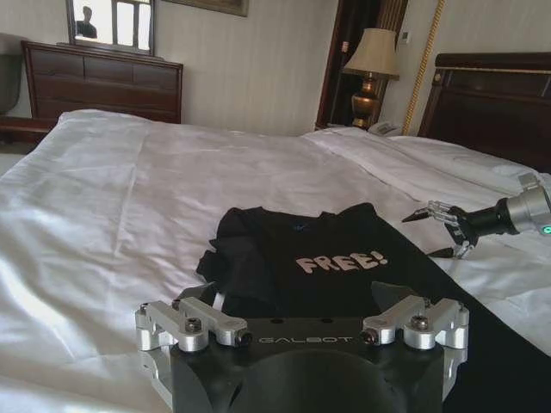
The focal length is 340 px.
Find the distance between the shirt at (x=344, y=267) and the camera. 23.7 inches.
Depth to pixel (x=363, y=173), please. 51.5 inches.
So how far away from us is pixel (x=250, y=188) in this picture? 36.1 inches.
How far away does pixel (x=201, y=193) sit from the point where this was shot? 32.7 inches.
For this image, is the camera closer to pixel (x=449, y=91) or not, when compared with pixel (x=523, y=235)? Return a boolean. False
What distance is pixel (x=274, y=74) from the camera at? 142.6 inches.
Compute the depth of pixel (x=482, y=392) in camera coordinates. 15.0 inches.
